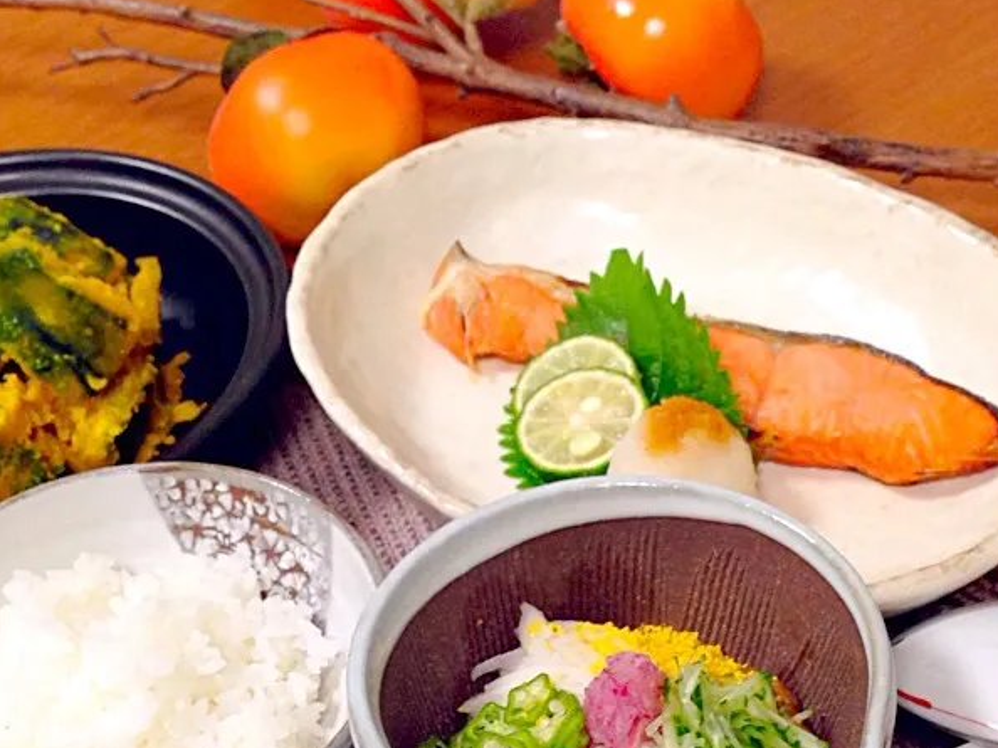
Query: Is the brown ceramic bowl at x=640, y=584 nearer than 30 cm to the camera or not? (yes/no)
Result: no
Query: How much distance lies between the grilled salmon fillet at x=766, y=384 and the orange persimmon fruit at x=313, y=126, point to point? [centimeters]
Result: Close to 15.3 cm.
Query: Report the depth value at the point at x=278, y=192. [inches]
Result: About 25.5 in.
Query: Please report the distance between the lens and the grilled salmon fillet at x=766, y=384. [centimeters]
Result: 59.6 cm or so.
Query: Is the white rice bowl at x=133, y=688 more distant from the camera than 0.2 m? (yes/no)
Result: yes
